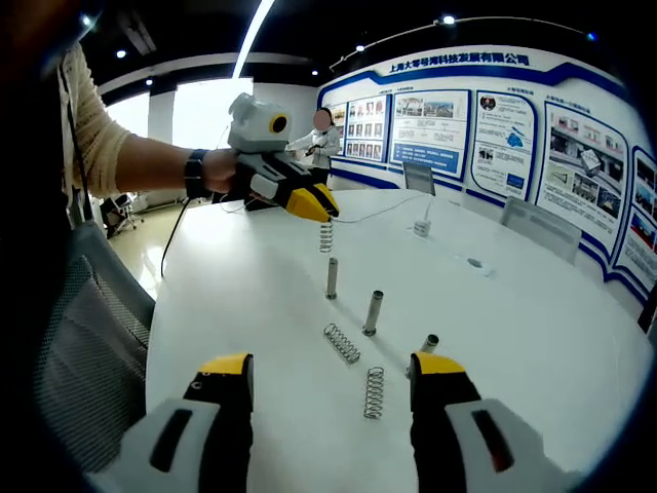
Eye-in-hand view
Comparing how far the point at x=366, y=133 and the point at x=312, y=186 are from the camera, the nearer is the point at x=312, y=186.
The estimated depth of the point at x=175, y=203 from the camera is 349.8 centimeters.
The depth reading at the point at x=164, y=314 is 22.2 centimeters.
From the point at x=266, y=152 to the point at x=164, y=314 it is 25.7 centimeters.
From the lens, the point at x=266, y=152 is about 24.6 centimeters away.
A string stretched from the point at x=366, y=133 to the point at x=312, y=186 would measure 334.5 centimeters.
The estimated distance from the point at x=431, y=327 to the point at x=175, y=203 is 480.2 centimeters.
